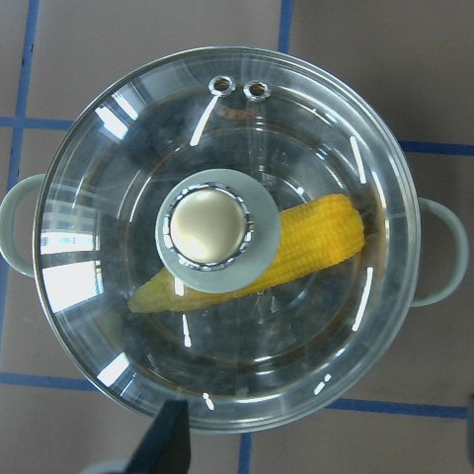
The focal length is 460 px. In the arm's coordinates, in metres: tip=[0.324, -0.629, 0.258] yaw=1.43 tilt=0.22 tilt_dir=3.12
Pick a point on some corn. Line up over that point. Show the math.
Corn: at (322, 229)
Going straight down, the gripper lands at: (316, 354)
Offset right in the picture ~ 0.006 m
Offset up in the picture ~ 0.084 m
Picture right, in the arm's axes = (cos(yaw), sin(yaw)) = (cos(1.43), sin(1.43)) = (0.140, 0.990)
Picture up, in the arm's axes = (-sin(yaw), cos(yaw)) = (-0.990, 0.140)
Move = offset right * picture right + offset up * picture up = 0.006 * (0.140, 0.990) + 0.084 * (-0.990, 0.140) = (-0.082, 0.018) m
Target = tip + move = (0.324, -0.629) + (-0.082, 0.018) = (0.242, -0.611) m
Distance to move = sqrt((-0.082)**2 + 0.018**2) = 0.084 m
Lined up before moving (within 0.02 m)? 0.084 >= 0.02, so no
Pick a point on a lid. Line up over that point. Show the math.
Lid: at (188, 165)
Going straight down, the gripper lands at: (316, 354)
Offset right in the picture ~ -0.097 m
Offset up in the picture ~ 0.140 m
Picture right, in the arm's axes = (cos(yaw), sin(yaw)) = (cos(1.43), sin(1.43)) = (0.140, 0.990)
Picture up, in the arm's axes = (-sin(yaw), cos(yaw)) = (-0.990, 0.140)
Move = offset right * picture right + offset up * picture up = -0.097 * (0.140, 0.990) + 0.140 * (-0.990, 0.140) = (-0.152, -0.076) m
Target = tip + move = (0.324, -0.629) + (-0.152, -0.076) = (0.172, -0.705) m
Distance to move = sqrt((-0.152)**2 + (-0.076)**2) = 0.170 m
Lined up before moving (within 0.02 m)? 0.170 >= 0.02, so no
